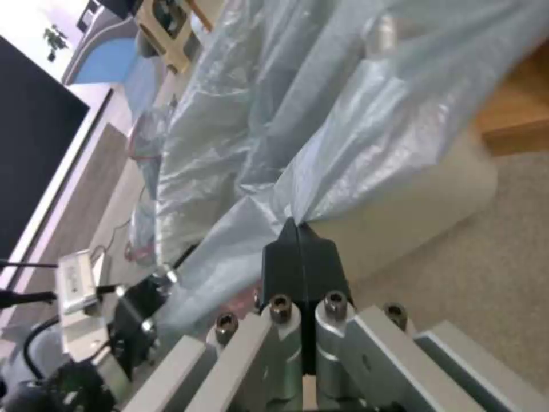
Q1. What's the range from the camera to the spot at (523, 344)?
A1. The depth is 32.7 cm.

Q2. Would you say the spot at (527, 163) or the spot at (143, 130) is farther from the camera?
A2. The spot at (143, 130) is further.

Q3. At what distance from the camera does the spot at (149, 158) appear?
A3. Around 94.4 cm.

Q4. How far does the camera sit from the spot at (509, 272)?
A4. Looks like 36.5 cm.

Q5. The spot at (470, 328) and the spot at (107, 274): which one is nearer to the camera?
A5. Closer: the spot at (470, 328)

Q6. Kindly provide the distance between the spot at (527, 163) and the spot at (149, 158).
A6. They're about 96.4 cm apart.

